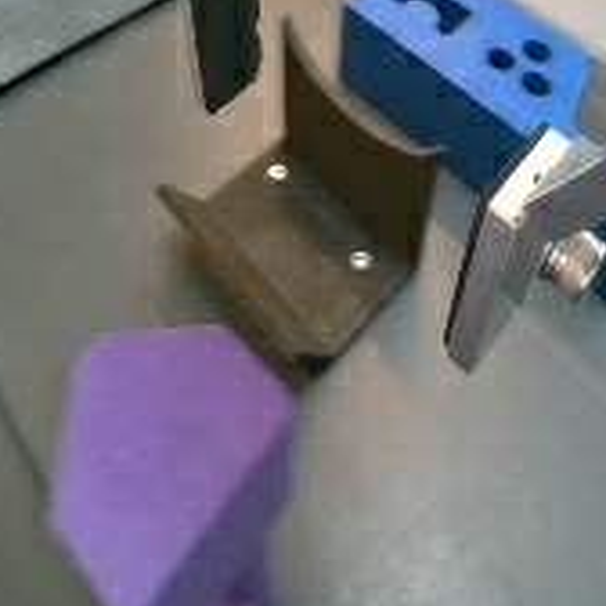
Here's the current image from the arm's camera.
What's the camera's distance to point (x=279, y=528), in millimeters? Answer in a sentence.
Along the camera's viewing axis, point (x=279, y=528) is 275 mm out.
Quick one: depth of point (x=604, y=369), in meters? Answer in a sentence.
The depth of point (x=604, y=369) is 0.314 m.
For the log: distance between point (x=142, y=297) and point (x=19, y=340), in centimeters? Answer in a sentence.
The actual distance between point (x=142, y=297) and point (x=19, y=340) is close to 7.1 cm.
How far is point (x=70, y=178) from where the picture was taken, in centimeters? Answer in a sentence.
The camera sees point (x=70, y=178) at a depth of 38.1 cm.
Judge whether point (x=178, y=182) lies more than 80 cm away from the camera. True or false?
false
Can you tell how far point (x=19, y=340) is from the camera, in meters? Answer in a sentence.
Seen from the camera, point (x=19, y=340) lies at a depth of 0.323 m.
